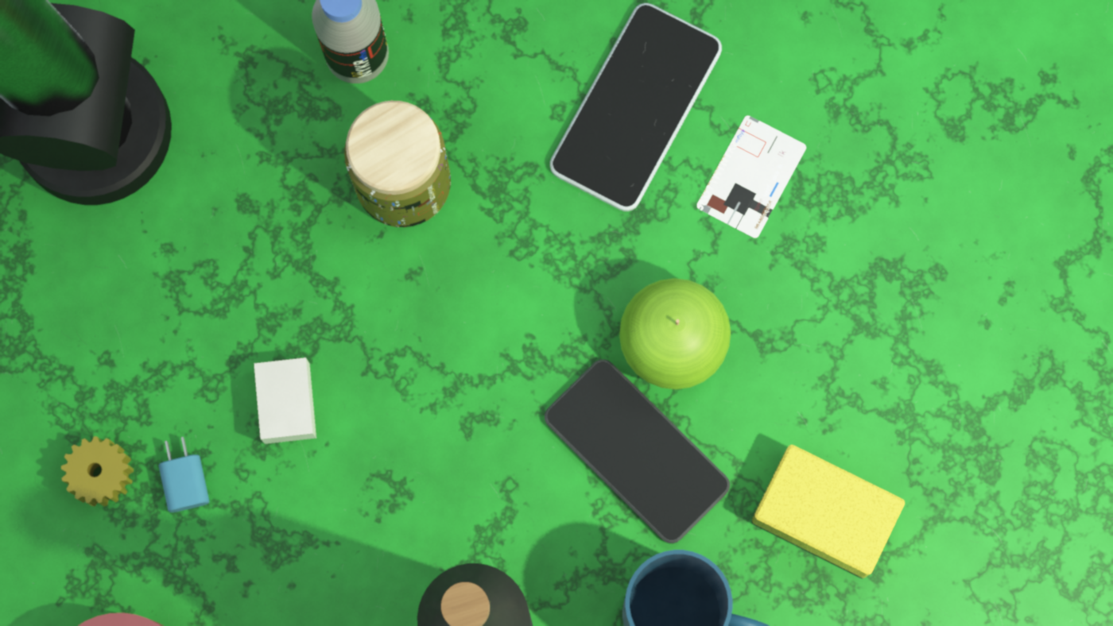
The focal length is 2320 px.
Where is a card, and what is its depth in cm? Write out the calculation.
Position in the image: (751, 176)
Opposite edges: (726, 223), (776, 130)
Size in the image = √((776 − 726)² + (223 − 130)²) = 106 px
Physical size ≈ 8.5 cm
Distance from the camera = focal length × physical size ÷ size in the image = 2320 × 8.5 ÷ 106 = 186.0 cm
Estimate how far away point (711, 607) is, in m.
1.749
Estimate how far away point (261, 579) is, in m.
1.760
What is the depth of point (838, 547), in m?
1.720
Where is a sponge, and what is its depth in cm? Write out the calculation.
Position in the image: (827, 512)
Opposite edges: (769, 483), (886, 541)
Size in the image = √((886 − 769)² + (541 − 483)²) = 131 px
Physical size ≈ 9.6 cm
Distance from the camera = focal length × physical size ÷ size in the image = 2320 × 9.6 ÷ 131 = 170.0 cm
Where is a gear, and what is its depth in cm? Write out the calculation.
Position in the image: (87, 465)
Opposite edges: (68, 454), (125, 488)
Size in the image = √((125 − 68)² + (488 − 454)²) = 66 px
Physical size ≈ 5.1 cm
Distance from the camera = focal length × physical size ÷ size in the image = 2320 × 5.1 ÷ 66 = 179.3 cm
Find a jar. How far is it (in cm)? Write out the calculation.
Position in the image: (397, 164)
Opposite edges: (351, 179), (445, 148)
Size in the image = √((445 − 351)² + (179 − 148)²) = 99 px
Physical size ≈ 7.3 cm
Distance from the camera = focal length × physical size ÷ size in the image = 2320 × 7.3 ÷ 99 = 171.1 cm
